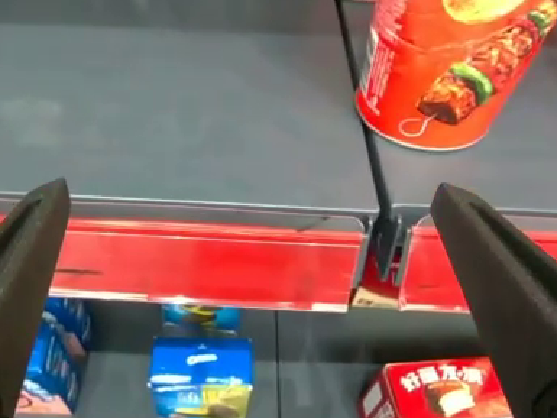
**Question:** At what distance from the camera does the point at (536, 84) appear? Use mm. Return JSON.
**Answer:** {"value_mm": 266}

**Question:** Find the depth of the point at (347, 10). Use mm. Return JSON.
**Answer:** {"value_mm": 302}

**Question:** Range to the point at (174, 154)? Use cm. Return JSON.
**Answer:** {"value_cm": 20.8}

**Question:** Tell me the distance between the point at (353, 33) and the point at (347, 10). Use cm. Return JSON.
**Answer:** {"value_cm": 2.7}

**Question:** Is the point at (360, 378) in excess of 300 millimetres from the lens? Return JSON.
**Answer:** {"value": true}

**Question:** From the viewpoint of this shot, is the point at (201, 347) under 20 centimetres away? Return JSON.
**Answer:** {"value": false}

